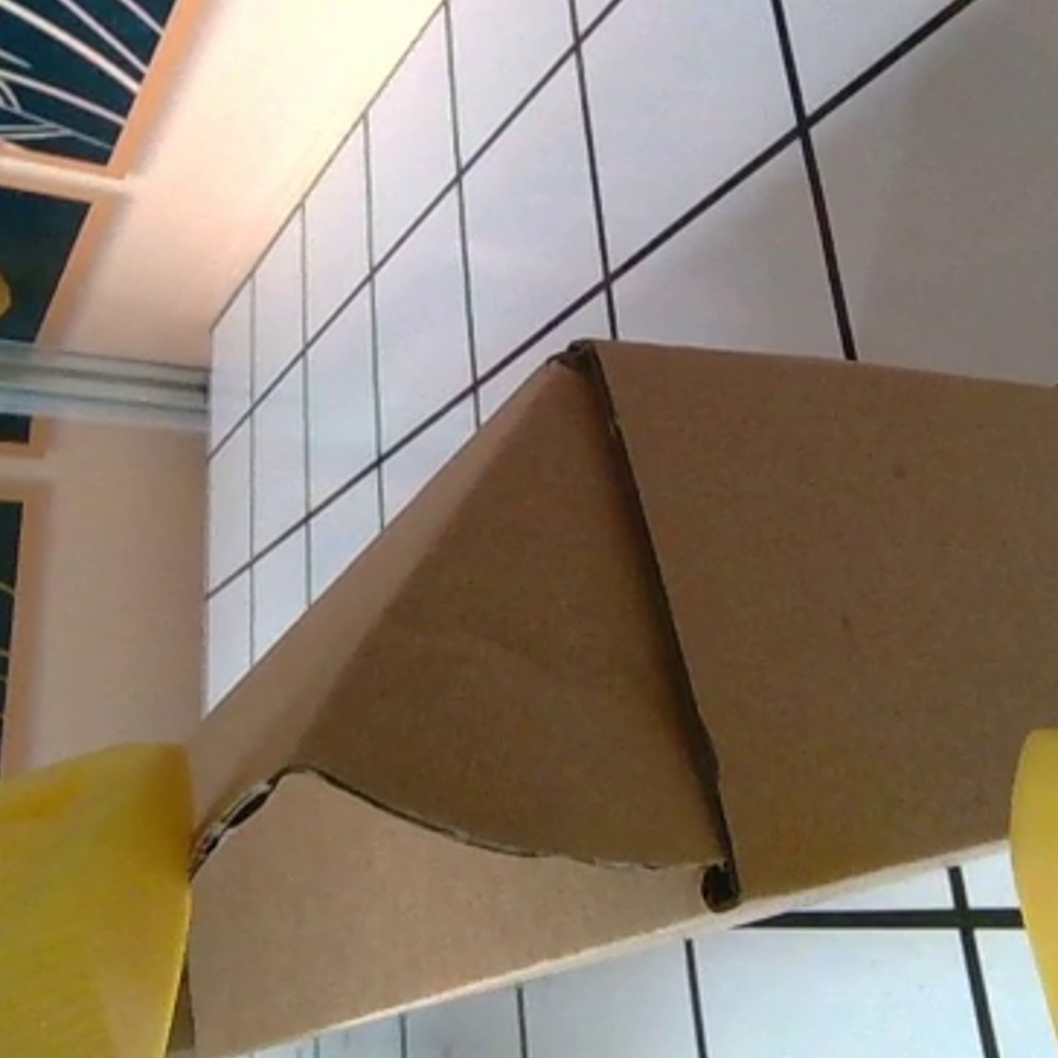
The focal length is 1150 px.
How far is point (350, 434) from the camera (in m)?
0.59
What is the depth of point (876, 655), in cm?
11.2
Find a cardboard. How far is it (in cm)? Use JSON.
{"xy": [713, 643], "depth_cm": 10.3}
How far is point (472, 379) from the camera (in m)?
0.48
